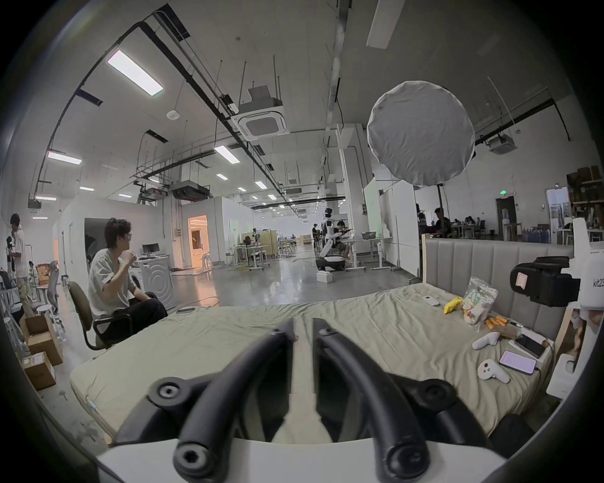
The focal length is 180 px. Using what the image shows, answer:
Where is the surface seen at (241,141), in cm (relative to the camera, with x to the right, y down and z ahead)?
(-162.0, -268.0, 407.7)

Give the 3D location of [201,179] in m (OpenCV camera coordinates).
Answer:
(-4.466, -2.779, 6.790)

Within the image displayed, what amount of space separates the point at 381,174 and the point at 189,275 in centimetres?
768.8

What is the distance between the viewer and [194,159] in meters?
4.479

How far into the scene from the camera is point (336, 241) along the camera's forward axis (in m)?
4.439

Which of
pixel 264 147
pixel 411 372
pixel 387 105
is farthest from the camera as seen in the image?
pixel 264 147

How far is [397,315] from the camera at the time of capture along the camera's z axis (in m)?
0.808

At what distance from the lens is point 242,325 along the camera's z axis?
902mm

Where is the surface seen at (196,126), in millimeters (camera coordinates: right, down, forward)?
(-3598, -3936, 4554)

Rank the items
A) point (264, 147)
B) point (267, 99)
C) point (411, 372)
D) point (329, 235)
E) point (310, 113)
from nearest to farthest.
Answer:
point (411, 372) < point (267, 99) < point (329, 235) < point (310, 113) < point (264, 147)

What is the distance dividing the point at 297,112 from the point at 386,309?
6329mm

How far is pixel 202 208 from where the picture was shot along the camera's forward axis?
6775 millimetres

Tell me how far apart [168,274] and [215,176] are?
21.044ft

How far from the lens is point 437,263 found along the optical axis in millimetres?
1009

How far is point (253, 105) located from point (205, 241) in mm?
5825

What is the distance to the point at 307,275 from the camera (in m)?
4.156

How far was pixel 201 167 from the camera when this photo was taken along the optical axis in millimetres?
6747

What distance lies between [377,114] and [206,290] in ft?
13.638

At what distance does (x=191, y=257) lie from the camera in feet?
21.383

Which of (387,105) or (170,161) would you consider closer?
(387,105)

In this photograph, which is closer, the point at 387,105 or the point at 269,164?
the point at 387,105

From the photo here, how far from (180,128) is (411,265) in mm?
7700

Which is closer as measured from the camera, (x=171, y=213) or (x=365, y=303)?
(x=365, y=303)
